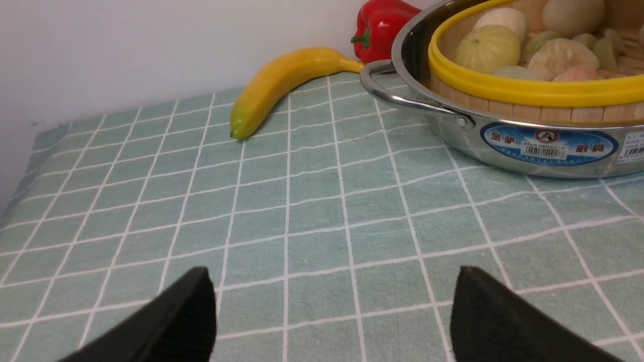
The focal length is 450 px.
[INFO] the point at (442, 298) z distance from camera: 273 mm
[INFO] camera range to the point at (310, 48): 536 mm
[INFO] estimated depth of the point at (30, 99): 549 mm
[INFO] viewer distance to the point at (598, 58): 360 mm
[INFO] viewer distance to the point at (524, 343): 82 mm
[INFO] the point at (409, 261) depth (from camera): 298 mm
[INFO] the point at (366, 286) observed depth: 290 mm
